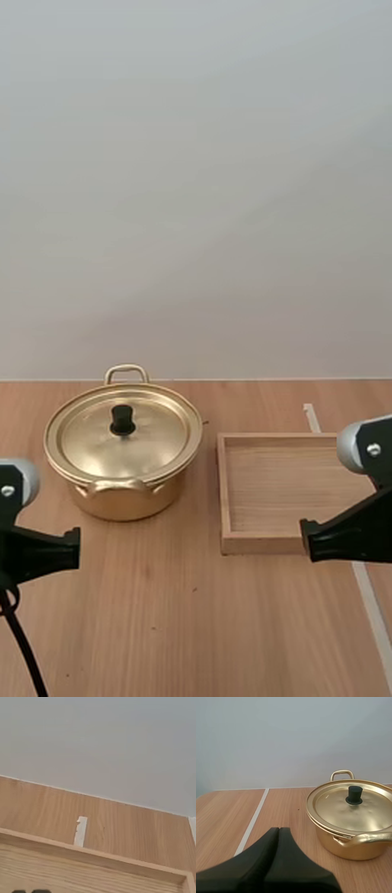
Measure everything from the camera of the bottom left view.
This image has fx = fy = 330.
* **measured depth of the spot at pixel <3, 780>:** 48.8cm
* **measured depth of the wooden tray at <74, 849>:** 35.6cm
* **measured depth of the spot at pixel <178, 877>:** 36.2cm
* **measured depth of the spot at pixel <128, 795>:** 50.1cm
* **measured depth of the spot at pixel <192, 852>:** 44.0cm
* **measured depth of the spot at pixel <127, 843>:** 42.5cm
